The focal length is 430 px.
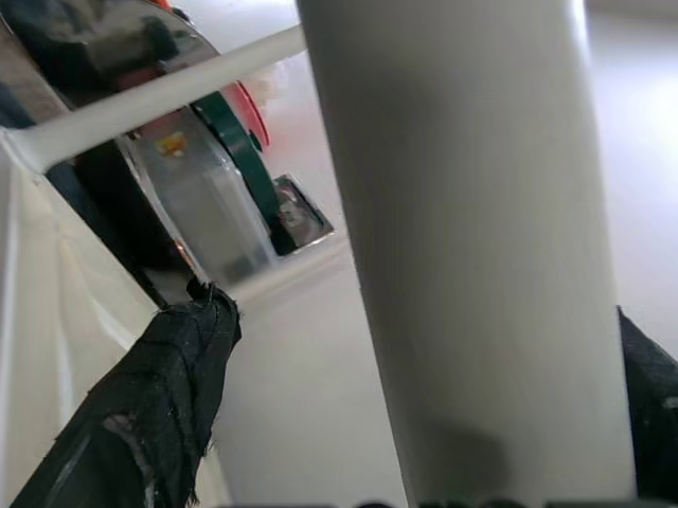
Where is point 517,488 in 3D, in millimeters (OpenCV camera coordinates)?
(25, 35, 63)

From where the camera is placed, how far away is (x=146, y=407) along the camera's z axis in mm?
61

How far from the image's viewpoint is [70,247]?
0.421 m

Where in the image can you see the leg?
[466,211]

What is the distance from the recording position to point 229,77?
391 mm

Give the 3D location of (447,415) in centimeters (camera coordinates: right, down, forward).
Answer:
(1.6, 2.5, 6.5)

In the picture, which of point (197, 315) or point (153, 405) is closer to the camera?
point (153, 405)

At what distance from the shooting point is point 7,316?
25.9 centimetres

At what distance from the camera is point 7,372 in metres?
0.238

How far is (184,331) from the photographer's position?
0.077m

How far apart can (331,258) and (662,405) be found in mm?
799

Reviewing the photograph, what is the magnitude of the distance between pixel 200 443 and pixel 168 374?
0.69 inches

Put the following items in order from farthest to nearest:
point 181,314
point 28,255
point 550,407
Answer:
point 28,255 → point 181,314 → point 550,407

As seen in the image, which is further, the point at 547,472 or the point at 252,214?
the point at 252,214

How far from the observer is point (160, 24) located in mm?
845

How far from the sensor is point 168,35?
0.832 m

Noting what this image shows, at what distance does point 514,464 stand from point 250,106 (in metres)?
1.026
